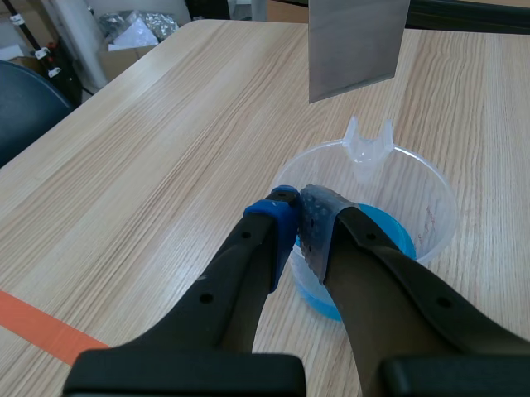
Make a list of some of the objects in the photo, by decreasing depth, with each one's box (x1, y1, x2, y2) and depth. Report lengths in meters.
- clear plastic bag: [99, 10, 179, 44], 1.973 m
- cardboard box: [98, 42, 156, 82], 1.936 m
- cardboard box: [0, 8, 59, 49], 1.878 m
- dark chair: [0, 60, 74, 168], 0.425 m
- blue round object: [296, 204, 417, 321], 0.207 m
- clear plastic cup: [273, 118, 458, 319], 0.199 m
- grey metal plate: [309, 0, 410, 103], 0.171 m

